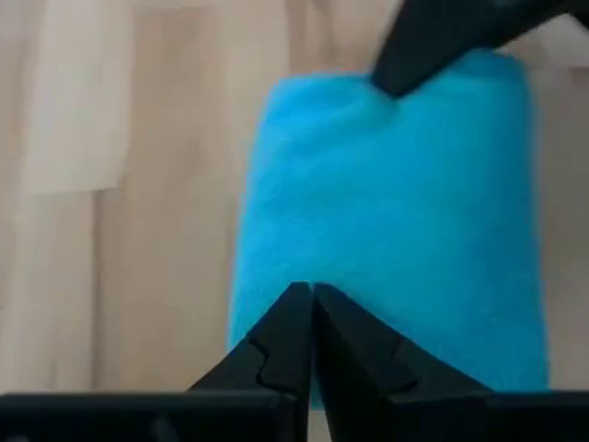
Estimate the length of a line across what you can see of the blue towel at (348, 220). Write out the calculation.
Physical span ≈ 8.1 cm
Edge pixels: (241, 220), (533, 220)
Span in pixels = 533 - 241 = 292 px
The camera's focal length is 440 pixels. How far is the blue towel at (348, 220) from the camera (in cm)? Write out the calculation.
Distance = focal length · physical span / span in pixels = 440 · 8.1 / 292 = 12.2 cm
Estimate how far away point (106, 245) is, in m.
0.176
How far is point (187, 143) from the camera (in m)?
0.192
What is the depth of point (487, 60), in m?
0.131
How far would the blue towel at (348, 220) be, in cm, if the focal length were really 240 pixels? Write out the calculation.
Distance = focal length · physical span / span in pixels = 240 · 8.1 / 292 = 6.7 cm
